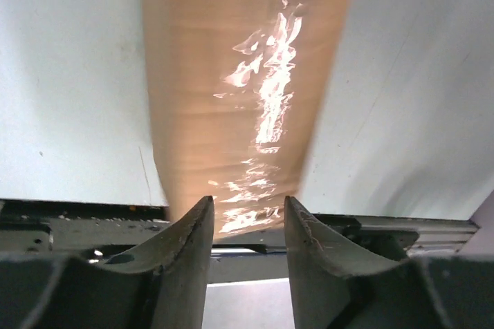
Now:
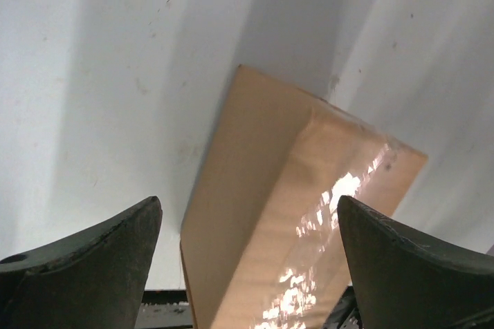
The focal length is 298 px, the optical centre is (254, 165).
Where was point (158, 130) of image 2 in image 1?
[93, 23]
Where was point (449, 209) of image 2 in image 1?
[445, 132]
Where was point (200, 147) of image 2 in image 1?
[143, 45]
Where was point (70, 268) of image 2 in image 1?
on the gripper
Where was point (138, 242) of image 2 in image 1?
on the gripper
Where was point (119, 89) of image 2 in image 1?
out of view
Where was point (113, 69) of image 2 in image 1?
out of view
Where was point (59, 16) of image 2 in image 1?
out of view
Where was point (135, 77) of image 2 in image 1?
out of view
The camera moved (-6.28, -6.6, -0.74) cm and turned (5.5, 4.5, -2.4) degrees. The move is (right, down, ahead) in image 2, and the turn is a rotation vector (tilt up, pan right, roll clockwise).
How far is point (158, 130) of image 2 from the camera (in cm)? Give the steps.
In image 1: (93, 23)
Lens distortion: small
With the camera's turn undone = (93, 23) rotated by (-5.5, -4.5, 2.4) degrees = (75, 44)
Disparity in y = 44 - 130 = -86 px
Pixels from centre = 44 - 165 = -121 px
Depth = (focal length * move down - pixels from centre * move ahead) / disparity = (298 * (-6.6) - (-121) * (-0.74)) / (-86) = (-1966.8 - 89.54) / (-86) = -2056.34 / (-86) = 23.9 cm
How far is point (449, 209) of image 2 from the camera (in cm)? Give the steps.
In image 1: (445, 132)
Lens distortion: small
With the camera's turn undone = (445, 132) rotated by (-5.5, -4.5, 2.4) degrees = (413, 169)
Disparity in y = 169 - 209 = -40 px
Pixels from centre = 169 - 165 = 4 px
Depth = (focal length * move down - pixels from centre * move ahead) / disparity = (298 * (-6.6) - 4 * (-0.74)) / (-40) = (-1966.8 - (-2.96)) / (-40) = -1963.84 / (-40) = 49.1 cm
